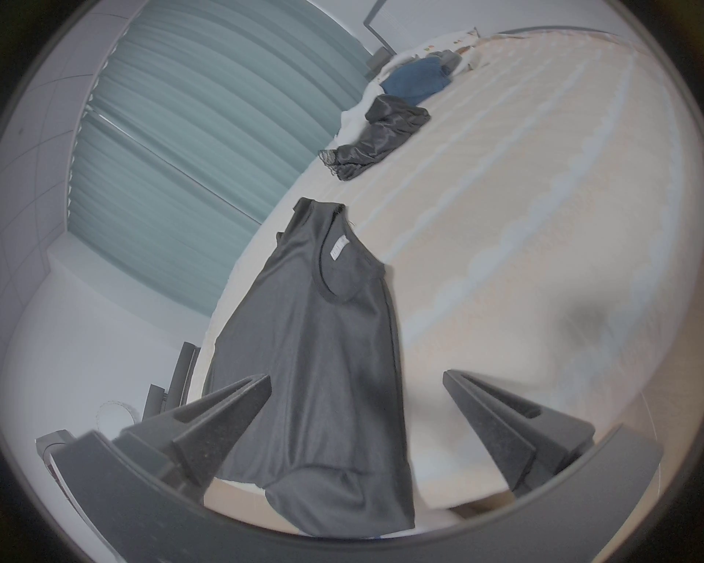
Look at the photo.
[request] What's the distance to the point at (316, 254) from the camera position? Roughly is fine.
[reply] approx. 27 centimetres
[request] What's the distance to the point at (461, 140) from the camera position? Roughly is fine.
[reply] approx. 17 centimetres
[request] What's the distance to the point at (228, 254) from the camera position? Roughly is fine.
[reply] approx. 171 centimetres
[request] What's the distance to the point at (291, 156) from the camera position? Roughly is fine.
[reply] approx. 129 centimetres
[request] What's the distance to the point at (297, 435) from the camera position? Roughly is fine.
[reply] approx. 14 centimetres
